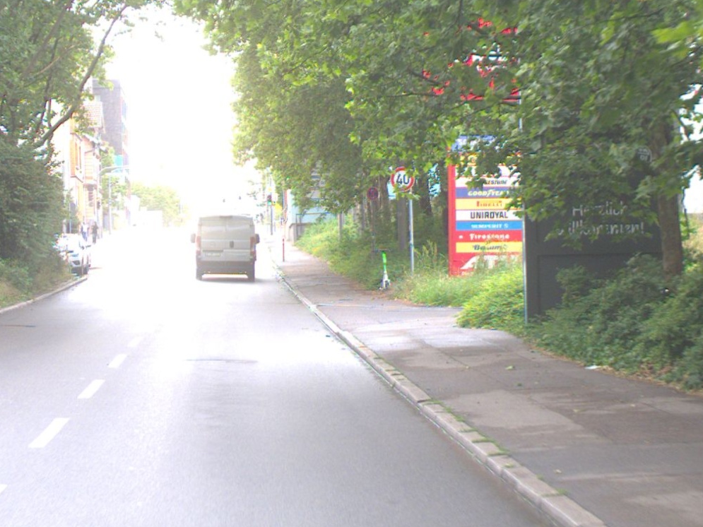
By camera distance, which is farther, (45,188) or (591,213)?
(45,188)

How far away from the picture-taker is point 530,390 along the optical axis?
2356cm

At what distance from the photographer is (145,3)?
7717 centimetres

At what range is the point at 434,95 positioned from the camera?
114ft

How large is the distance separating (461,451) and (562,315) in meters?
19.2

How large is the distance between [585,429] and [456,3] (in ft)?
33.9

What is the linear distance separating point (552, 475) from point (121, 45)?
6291 centimetres

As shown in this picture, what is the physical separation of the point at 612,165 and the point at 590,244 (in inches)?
120

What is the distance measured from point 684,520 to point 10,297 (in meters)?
40.0

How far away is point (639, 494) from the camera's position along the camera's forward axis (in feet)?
46.0

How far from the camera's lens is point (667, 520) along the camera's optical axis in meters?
12.8

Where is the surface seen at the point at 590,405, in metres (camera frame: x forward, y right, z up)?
(21.28, 2.09, -1.24)

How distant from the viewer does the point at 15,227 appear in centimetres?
6055

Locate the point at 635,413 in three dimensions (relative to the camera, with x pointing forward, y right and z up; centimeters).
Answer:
(1995, 233, -123)

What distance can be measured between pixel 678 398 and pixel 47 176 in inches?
1633

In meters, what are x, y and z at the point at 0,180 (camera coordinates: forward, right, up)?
(60.62, -8.82, 2.08)

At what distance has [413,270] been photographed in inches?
2551

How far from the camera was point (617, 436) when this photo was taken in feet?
59.3

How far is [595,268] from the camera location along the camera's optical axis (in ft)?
114
